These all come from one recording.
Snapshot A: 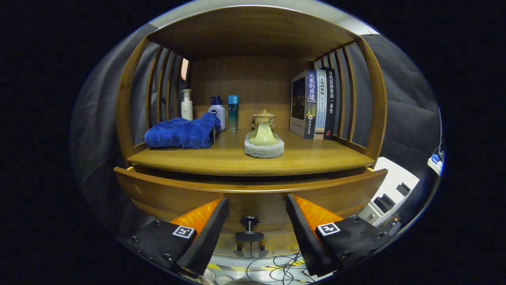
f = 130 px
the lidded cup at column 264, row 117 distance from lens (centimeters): 41.5
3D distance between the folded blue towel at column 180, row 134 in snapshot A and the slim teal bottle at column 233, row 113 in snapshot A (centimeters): 24.1
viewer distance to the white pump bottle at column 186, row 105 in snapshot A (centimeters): 39.3
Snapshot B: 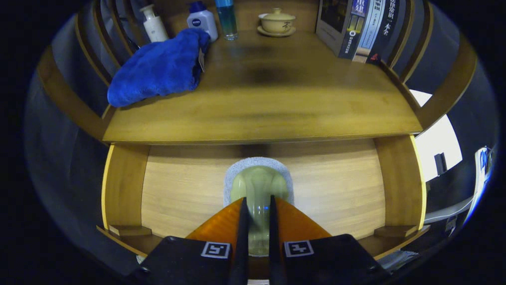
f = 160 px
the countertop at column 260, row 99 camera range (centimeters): 19.0
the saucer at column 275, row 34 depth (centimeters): 27.1
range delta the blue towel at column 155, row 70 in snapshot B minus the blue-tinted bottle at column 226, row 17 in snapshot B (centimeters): -7.0
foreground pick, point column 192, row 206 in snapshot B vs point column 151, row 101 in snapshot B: point column 151, row 101 in snapshot B
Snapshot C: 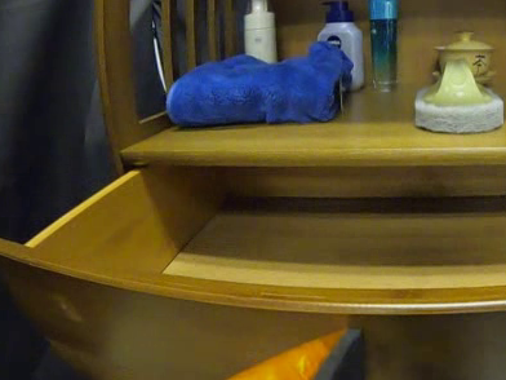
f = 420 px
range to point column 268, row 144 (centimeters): 33.2
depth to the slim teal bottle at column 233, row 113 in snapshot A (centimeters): 43.0
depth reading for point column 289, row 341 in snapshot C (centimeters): 15.4
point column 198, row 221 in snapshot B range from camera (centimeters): 23.0
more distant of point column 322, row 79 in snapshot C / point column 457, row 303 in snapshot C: point column 322, row 79 in snapshot C
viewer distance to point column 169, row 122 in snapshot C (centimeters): 43.6
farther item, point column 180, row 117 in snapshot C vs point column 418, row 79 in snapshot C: point column 418, row 79 in snapshot C
